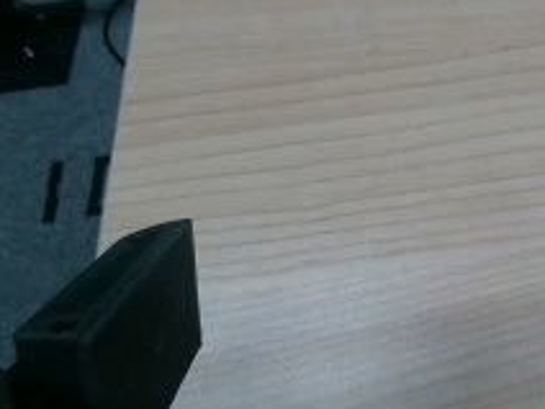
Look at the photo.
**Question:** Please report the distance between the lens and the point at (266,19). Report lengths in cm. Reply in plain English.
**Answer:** From where the picture was taken, the point at (266,19) is about 22.4 cm away.

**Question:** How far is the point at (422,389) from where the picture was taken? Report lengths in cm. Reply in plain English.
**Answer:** From where the picture was taken, the point at (422,389) is about 12.1 cm away.

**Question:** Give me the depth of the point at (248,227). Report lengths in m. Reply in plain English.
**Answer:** Along the camera's viewing axis, the point at (248,227) is 0.160 m out.

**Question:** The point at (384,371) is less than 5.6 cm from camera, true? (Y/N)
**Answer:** N

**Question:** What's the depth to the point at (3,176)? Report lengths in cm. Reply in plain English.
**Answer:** Measured from the camera, the point at (3,176) is 114.0 cm away.

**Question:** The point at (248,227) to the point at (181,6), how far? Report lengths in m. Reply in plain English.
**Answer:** The estimated distance from the point at (181,6) to the point at (248,227) is 0.119 m.

